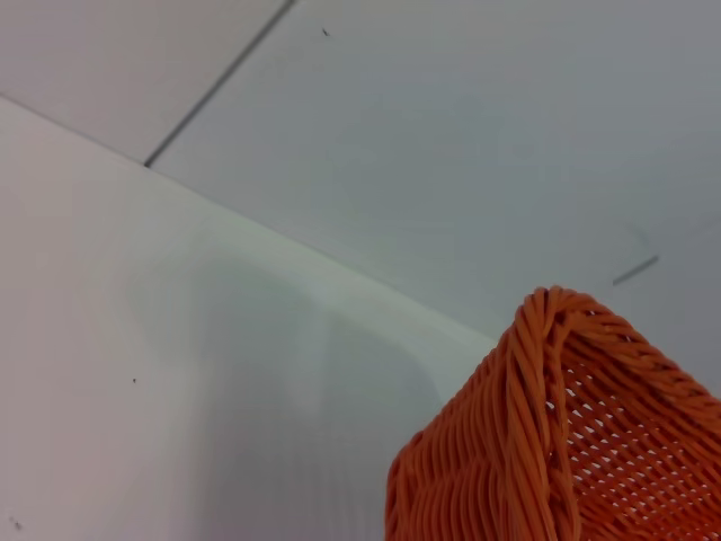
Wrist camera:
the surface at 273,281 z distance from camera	44.1 cm.
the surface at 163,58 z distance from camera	36.3 cm.
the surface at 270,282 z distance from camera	43.8 cm.
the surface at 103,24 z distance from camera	34.5 cm.
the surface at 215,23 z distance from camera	35.3 cm.
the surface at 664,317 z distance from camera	62.8 cm.
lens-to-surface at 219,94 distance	38.3 cm.
